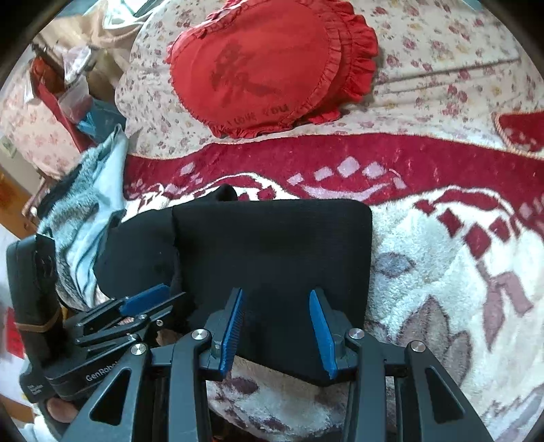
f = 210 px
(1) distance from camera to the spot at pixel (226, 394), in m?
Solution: 0.156 meters
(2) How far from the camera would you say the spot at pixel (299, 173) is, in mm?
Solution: 220 millimeters
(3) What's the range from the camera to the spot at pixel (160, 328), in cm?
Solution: 13.0 centimeters
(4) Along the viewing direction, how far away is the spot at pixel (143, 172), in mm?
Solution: 470 millimeters
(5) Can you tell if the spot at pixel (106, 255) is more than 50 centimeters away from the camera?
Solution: nope
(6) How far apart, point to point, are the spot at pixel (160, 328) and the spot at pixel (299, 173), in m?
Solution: 0.200 meters
